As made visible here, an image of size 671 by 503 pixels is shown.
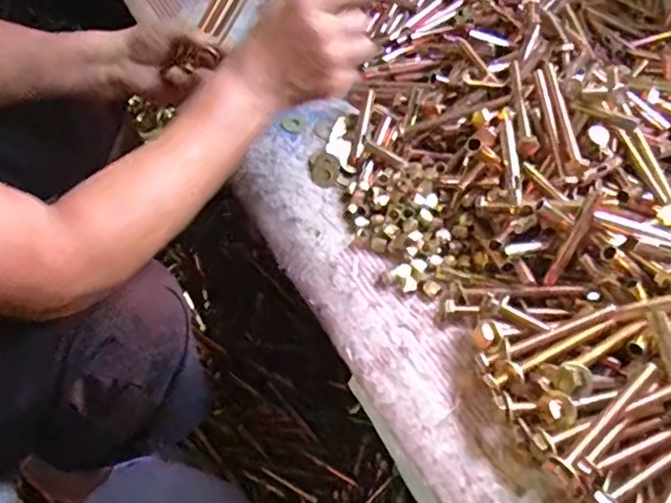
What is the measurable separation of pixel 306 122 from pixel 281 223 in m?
0.126

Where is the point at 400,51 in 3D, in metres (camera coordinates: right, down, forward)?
(0.071, -0.221, 0.642)

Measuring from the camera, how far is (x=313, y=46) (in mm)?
455

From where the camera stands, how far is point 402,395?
43.1cm

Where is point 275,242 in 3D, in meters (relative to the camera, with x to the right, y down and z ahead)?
(-0.055, -0.008, 0.534)

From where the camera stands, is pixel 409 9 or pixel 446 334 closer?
pixel 446 334

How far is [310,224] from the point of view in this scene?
1.726ft

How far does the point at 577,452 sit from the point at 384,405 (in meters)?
0.134

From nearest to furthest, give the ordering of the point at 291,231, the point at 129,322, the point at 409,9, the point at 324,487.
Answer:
the point at 129,322, the point at 291,231, the point at 409,9, the point at 324,487

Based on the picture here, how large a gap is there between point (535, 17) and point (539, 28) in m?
0.027

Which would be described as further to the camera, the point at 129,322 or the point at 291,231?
the point at 291,231

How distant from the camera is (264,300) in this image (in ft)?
2.789

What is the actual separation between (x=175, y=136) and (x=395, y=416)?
0.261m

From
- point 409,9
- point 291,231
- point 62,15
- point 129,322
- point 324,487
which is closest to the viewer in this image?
point 129,322

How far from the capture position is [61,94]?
0.559m

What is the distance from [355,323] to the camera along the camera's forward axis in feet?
1.538

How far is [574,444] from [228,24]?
0.472 m

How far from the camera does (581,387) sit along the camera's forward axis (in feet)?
1.256

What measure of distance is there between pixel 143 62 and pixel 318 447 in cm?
53.5

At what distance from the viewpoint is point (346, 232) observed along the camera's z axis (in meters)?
0.518

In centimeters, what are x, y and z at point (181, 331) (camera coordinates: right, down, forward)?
(-13.2, 6.9, 50.0)

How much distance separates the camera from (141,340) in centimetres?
46.4

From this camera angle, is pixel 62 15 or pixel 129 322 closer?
pixel 129 322
